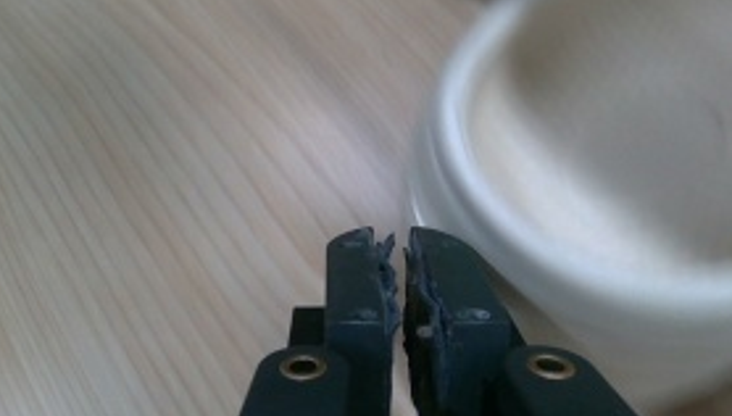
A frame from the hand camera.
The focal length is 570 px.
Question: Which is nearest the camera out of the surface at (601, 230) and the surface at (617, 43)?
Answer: The surface at (601, 230)

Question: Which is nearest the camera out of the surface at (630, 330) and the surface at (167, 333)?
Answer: The surface at (630, 330)

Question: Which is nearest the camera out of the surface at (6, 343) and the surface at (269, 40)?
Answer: The surface at (6, 343)

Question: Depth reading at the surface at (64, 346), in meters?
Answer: 0.151 metres

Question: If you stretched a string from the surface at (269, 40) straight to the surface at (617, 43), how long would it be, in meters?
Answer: 0.114 metres

